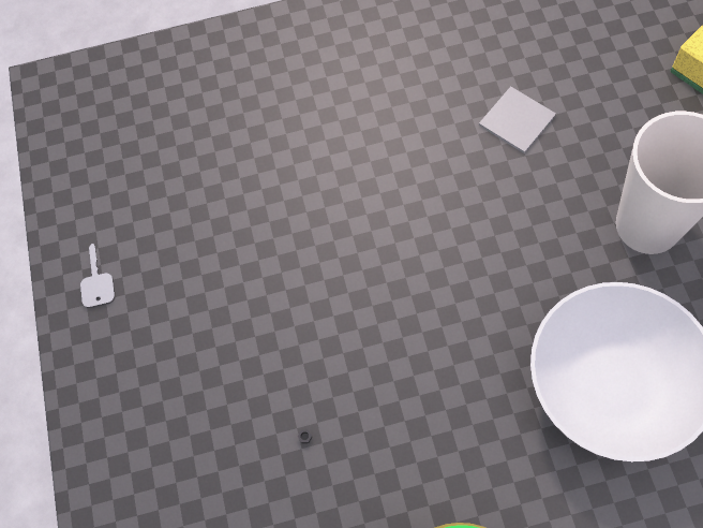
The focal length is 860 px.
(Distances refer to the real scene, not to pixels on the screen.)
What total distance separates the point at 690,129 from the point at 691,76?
5.64 inches

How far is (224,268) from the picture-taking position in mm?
727

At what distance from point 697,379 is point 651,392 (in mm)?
36

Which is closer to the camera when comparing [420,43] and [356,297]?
[356,297]

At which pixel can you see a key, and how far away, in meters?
(96, 284), 0.726 meters

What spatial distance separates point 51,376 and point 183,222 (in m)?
0.167

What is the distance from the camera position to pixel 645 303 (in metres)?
0.657

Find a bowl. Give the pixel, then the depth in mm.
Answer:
(625, 371), 664 mm

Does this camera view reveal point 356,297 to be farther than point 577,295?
Yes

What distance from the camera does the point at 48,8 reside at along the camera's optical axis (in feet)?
6.616

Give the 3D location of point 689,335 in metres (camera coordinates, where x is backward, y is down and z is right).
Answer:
(-0.643, 0.054, 0.254)

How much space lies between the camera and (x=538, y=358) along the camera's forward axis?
2.112 feet

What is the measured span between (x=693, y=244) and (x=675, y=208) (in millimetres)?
110

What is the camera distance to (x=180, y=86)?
2.643ft

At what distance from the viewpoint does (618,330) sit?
0.673 metres

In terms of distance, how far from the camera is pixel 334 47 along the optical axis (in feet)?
2.661

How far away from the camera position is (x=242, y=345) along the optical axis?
2.293ft

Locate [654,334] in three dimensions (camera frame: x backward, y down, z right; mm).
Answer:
(-664, 54, 235)

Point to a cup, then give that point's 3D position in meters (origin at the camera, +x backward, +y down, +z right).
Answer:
(678,170), at (-0.680, -0.074, 0.260)
